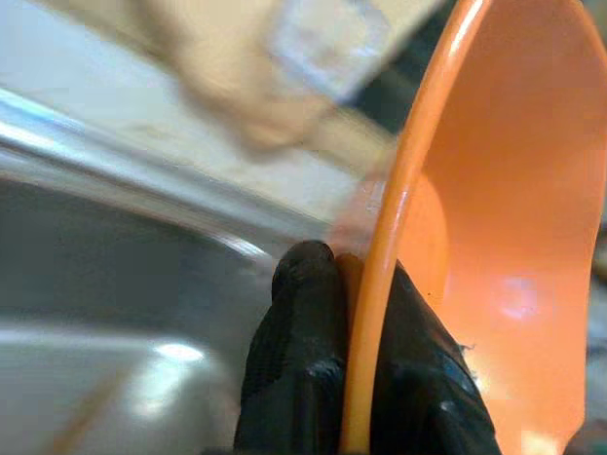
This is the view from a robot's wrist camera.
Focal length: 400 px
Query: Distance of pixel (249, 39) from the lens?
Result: Around 390 millimeters.
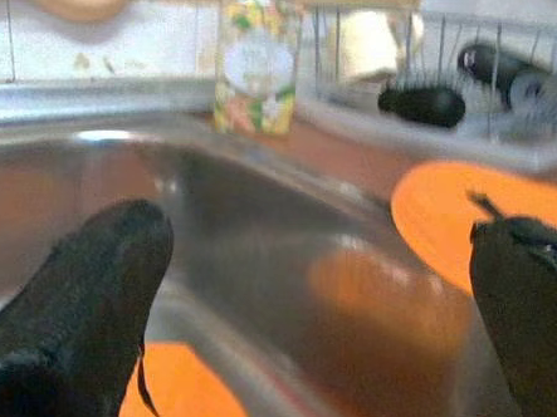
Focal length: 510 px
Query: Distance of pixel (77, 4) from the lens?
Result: Around 444 millimeters.
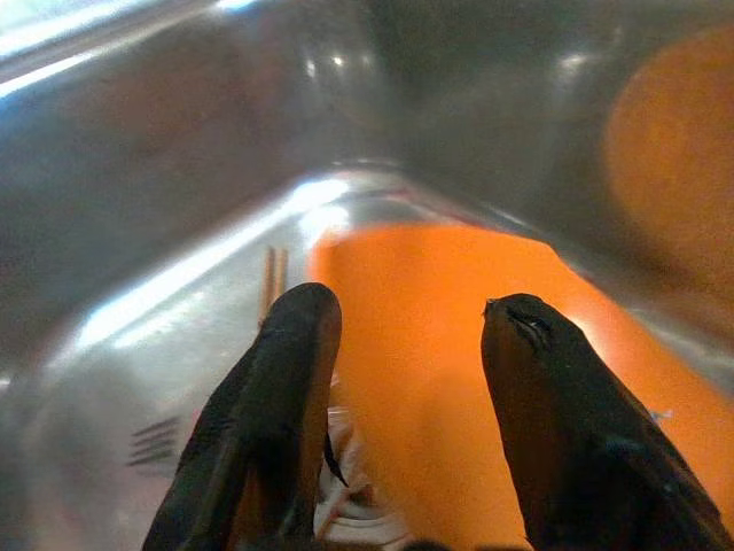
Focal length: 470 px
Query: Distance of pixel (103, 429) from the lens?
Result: Around 266 millimeters.
